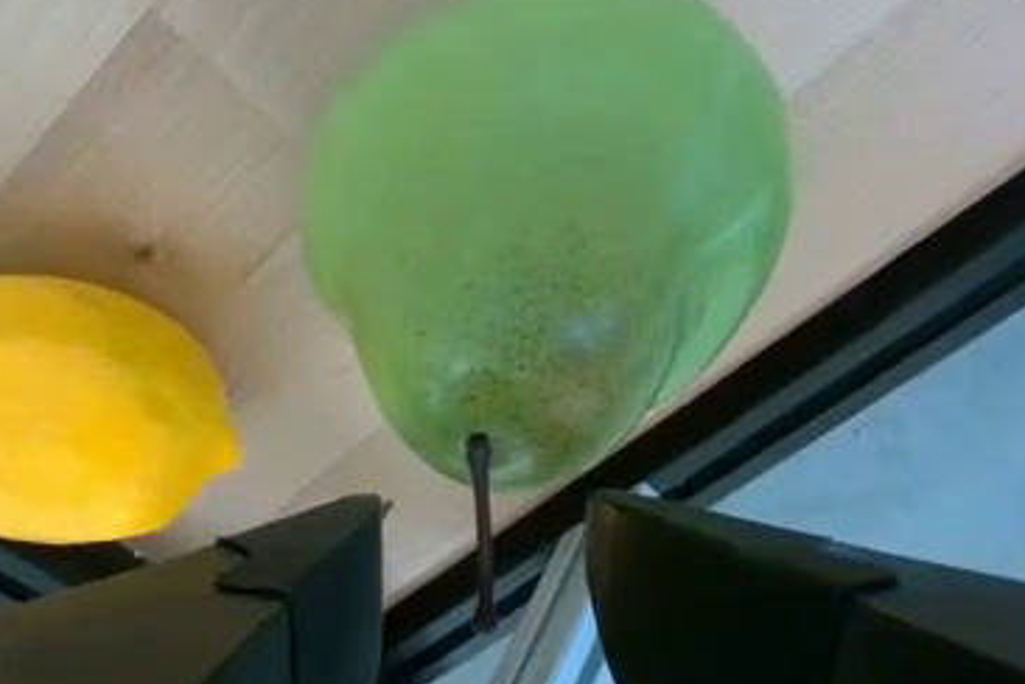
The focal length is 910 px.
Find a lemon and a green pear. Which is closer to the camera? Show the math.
Lemon: at (40, 388), depth ≈ 15.5 cm
Green pear: at (609, 262), depth ≈ 11.2 cm
Depths: 11.2 < 15.5
Closer to the camera: green pear
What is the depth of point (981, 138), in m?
0.175
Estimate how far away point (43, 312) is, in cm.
15.9
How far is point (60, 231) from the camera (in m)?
0.178
